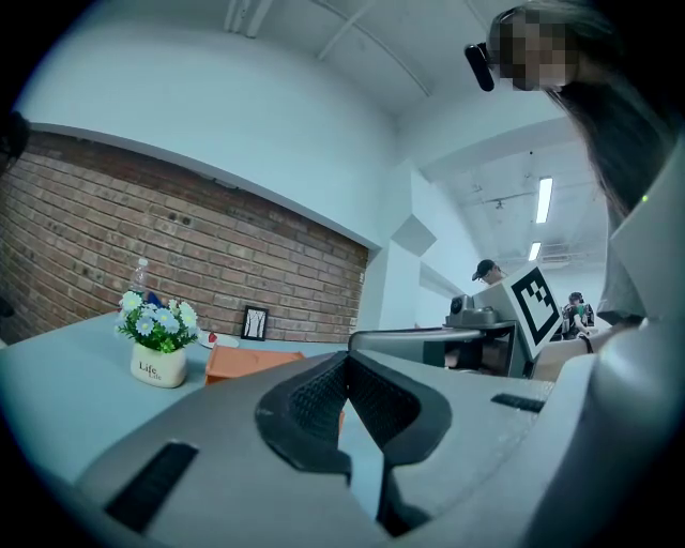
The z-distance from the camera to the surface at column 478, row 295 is 5.3 inches.
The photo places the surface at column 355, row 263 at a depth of 43.3 inches.
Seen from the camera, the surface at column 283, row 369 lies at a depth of 3.0 inches.
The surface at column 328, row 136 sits 33.6 inches from the camera.
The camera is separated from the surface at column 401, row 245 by 43.8 inches.
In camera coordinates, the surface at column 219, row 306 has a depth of 24.0 inches.
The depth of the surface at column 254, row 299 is 27.8 inches.
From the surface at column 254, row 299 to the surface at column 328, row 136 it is 42.0 inches.
